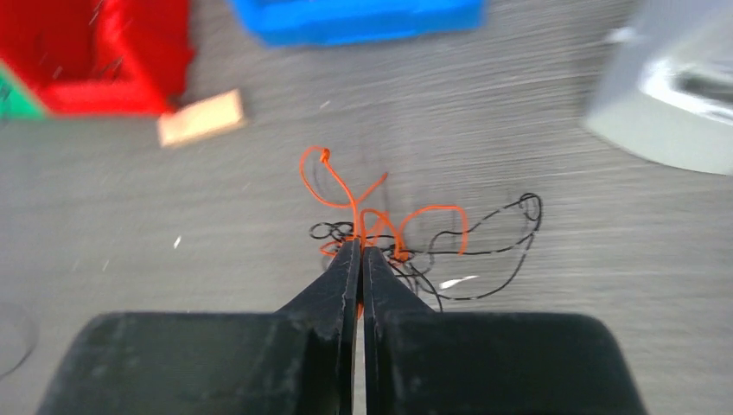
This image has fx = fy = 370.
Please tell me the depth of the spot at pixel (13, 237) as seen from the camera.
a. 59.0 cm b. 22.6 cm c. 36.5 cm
c
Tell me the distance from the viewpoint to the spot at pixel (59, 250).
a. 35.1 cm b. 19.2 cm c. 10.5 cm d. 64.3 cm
a
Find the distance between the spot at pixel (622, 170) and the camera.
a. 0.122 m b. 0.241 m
b
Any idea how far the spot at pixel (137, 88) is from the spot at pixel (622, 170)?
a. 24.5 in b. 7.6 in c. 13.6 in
c
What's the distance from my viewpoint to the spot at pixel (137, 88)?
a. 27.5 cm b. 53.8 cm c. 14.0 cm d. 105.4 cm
a
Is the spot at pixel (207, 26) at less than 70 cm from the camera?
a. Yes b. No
a
